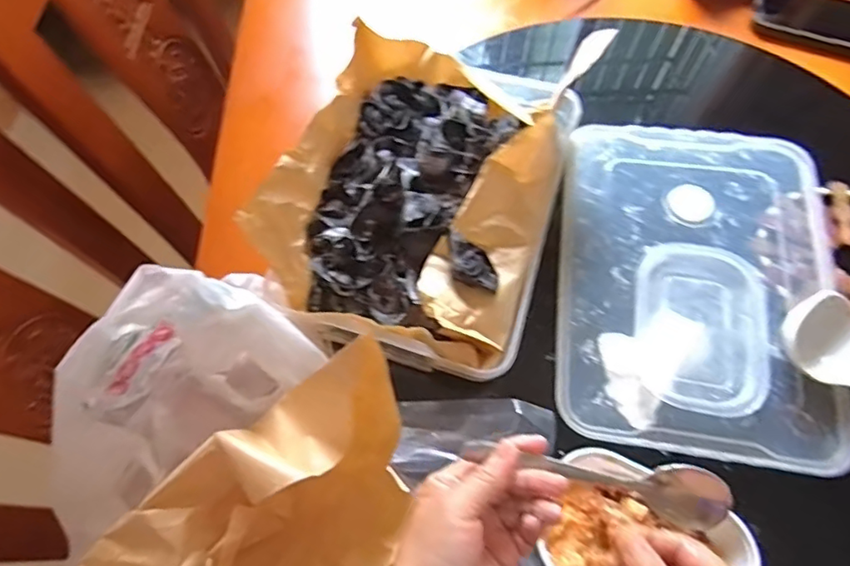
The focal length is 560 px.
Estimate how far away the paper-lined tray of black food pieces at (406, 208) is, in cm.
52.4
